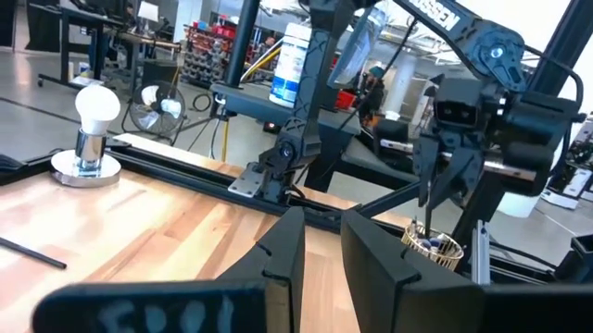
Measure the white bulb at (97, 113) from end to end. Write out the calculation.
Actual size ≈ 7.6 cm
Edges: (97, 85), (97, 134)
Size in pixels = 134 - 85 = 49 px
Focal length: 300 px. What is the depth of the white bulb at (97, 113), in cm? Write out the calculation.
Depth = focal length · actual size / size in pixels = 300 · 7.6 / 49 = 46.5 cm
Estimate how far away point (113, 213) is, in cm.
43.4
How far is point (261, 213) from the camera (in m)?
0.556
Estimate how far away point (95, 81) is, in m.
3.568
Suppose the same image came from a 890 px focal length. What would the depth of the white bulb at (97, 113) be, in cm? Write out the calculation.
Depth = focal length · actual size / size in pixels = 890 · 7.6 / 49 = 138.0 cm
